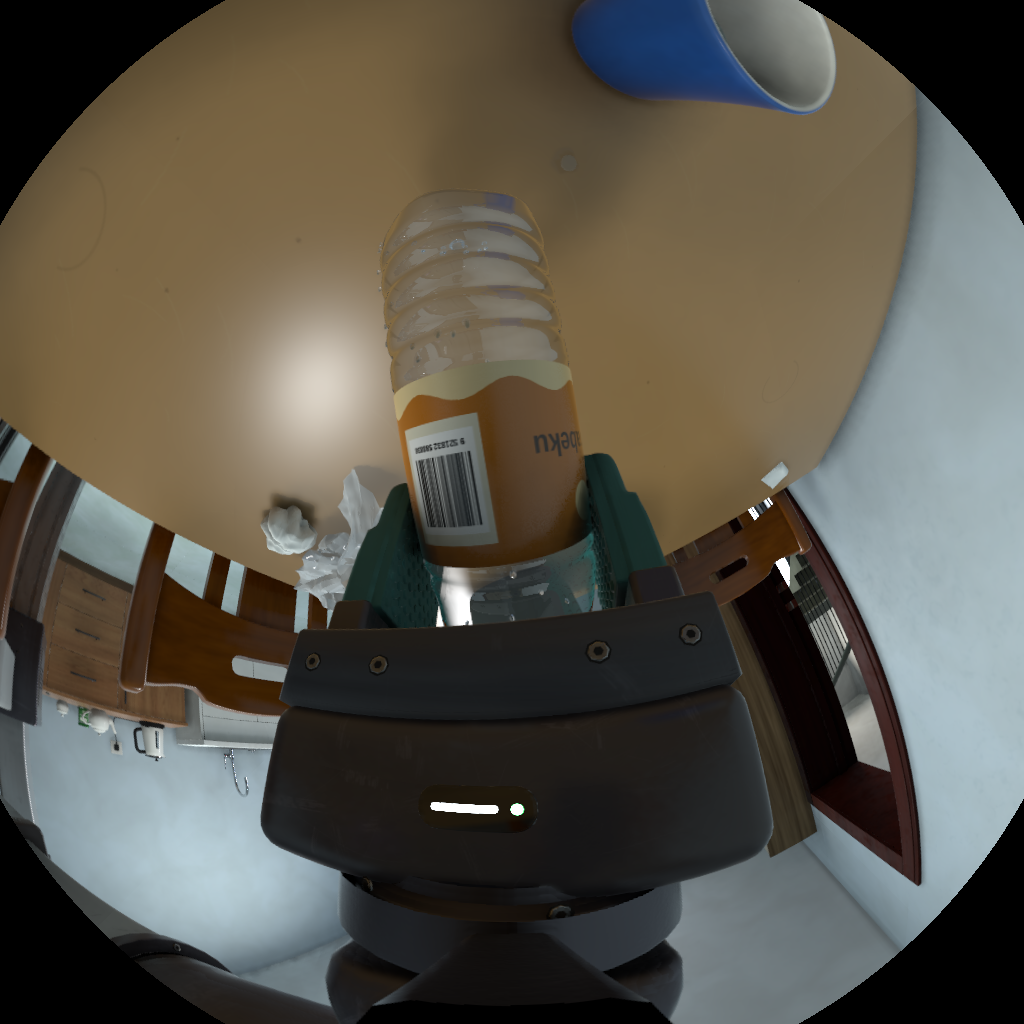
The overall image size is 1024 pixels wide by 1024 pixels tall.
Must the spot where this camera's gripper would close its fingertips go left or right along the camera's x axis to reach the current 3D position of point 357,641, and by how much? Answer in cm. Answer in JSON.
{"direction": "left", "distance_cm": 3.1}

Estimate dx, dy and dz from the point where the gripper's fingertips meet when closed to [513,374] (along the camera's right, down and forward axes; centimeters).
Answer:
(0.3, -3.3, -4.7)

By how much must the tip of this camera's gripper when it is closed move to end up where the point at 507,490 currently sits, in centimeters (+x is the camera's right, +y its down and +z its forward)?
(0.1, -0.4, -4.3)

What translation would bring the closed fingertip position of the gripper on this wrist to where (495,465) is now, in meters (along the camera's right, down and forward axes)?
(-0.002, -0.010, -0.044)

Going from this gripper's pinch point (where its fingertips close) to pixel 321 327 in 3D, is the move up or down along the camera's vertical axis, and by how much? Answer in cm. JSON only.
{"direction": "up", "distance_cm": 10.3}

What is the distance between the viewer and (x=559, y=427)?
94mm

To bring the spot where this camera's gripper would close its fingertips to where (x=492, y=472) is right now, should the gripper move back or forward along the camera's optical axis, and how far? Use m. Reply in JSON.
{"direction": "back", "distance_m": 0.044}

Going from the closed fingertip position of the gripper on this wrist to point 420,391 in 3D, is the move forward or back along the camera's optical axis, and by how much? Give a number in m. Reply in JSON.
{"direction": "back", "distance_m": 0.044}

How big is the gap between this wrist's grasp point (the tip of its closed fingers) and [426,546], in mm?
39

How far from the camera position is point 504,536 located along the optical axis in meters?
0.09

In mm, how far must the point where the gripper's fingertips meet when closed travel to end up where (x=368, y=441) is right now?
158

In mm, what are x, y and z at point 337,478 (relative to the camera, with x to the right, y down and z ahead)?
(-139, -27, 258)

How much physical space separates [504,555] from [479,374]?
0.153 ft

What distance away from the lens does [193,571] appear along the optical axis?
4.458 ft

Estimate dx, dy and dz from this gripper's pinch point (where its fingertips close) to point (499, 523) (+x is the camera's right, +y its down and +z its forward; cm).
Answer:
(-0.1, 0.4, -4.2)

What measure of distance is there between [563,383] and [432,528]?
55 millimetres

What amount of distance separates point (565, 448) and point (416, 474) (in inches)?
1.66

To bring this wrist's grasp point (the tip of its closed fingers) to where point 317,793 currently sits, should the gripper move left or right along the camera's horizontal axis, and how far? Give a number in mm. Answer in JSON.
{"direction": "left", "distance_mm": 33}

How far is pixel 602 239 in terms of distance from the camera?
0.531 feet

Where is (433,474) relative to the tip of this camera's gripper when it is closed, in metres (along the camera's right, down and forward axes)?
(-0.019, -0.008, -0.040)
